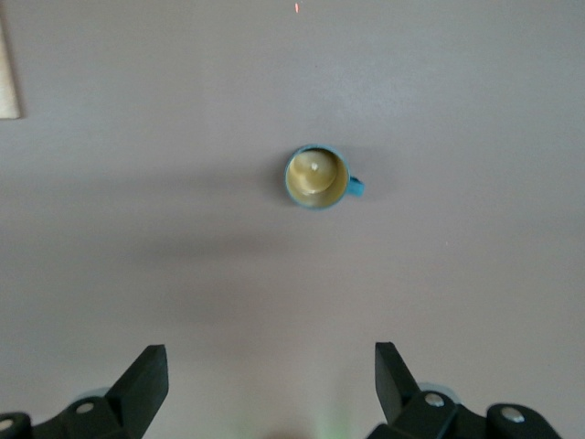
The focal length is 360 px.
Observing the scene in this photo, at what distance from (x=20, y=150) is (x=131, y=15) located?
0.869ft

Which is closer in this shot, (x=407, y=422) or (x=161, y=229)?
(x=407, y=422)

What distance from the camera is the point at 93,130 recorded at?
20.63 inches

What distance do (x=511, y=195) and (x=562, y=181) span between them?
0.253 feet

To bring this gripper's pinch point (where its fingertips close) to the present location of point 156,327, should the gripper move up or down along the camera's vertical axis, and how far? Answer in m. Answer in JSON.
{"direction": "down", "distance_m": 0.123}

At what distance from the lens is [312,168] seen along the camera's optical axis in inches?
20.84

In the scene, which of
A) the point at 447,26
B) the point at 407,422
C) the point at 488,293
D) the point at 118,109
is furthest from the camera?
the point at 488,293

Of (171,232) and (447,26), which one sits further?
(171,232)

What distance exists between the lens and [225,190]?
0.543 meters

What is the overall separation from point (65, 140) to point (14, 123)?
0.077 metres

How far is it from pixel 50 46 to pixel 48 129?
4.58 inches

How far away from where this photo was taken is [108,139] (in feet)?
1.729

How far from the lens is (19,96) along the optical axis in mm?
513

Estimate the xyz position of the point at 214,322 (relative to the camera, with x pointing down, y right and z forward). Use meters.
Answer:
(0.172, -0.136, 0.598)

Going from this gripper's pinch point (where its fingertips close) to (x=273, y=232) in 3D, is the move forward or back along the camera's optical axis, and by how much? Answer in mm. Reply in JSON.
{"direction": "forward", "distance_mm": 395}

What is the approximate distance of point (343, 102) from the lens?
509 mm

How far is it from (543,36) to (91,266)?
757 mm

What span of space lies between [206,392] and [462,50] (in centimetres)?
68.8

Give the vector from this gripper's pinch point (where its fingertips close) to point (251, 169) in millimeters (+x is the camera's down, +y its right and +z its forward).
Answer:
(-137, -54, 371)

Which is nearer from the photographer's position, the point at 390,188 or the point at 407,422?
the point at 407,422

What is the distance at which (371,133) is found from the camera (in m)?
0.518

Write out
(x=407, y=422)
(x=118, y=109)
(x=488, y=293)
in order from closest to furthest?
(x=407, y=422) < (x=118, y=109) < (x=488, y=293)

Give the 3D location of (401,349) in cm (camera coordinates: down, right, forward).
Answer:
(22.1, 18.3, 60.4)

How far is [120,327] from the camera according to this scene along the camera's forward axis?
603 millimetres

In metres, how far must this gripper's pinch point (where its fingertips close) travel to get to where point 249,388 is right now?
0.528

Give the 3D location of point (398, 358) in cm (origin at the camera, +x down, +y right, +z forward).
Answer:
(5.1, 3.8, 13.1)

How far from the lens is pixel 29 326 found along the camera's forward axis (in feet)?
1.984
